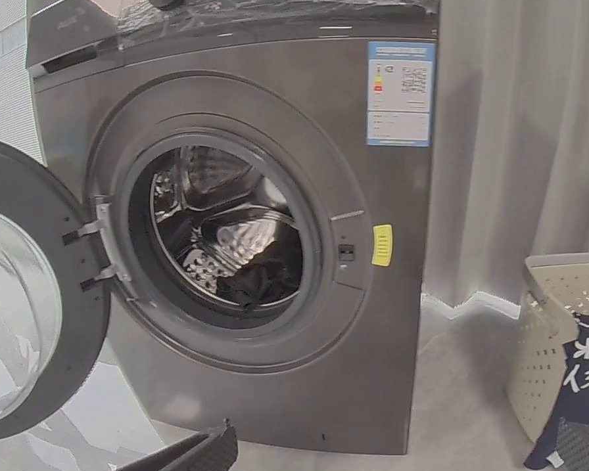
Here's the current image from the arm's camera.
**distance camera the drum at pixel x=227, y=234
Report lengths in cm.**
83.7 cm

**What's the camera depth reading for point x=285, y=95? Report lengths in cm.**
36.6 cm

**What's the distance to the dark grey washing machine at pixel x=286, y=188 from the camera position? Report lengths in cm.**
41.1 cm

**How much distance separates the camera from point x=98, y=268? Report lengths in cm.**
51.5 cm

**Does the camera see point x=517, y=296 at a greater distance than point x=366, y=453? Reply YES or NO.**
YES

